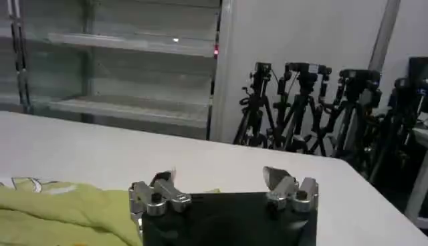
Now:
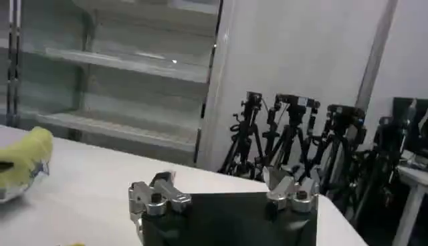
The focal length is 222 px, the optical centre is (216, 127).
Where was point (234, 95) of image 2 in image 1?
[242, 67]
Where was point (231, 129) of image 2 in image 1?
[241, 102]
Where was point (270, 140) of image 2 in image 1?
[281, 111]
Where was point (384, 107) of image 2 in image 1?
[400, 68]
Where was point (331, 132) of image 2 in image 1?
[344, 98]
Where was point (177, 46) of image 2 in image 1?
[179, 21]
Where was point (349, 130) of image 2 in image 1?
[363, 94]
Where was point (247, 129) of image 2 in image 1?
[257, 101]
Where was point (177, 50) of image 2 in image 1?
[181, 26]
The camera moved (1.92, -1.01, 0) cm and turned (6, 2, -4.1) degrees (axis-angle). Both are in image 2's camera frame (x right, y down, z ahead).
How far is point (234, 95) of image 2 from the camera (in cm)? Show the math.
In image 1: (242, 67)
Lens distortion: small
With the camera's turn undone = (242, 67) rotated by (-6, -2, 4.1) degrees = (237, 93)
Disparity in x = 237 − 234 = 3 px, too small to triangulate
Depth ≈ 165.2 cm
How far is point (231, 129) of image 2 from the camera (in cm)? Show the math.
In image 1: (241, 102)
Lens distortion: small
With the camera's turn undone = (241, 102) rotated by (-6, -2, 4.1) degrees = (234, 127)
Disparity in x = 234 − 231 = 3 px, too small to triangulate
Depth ≈ 143.2 cm
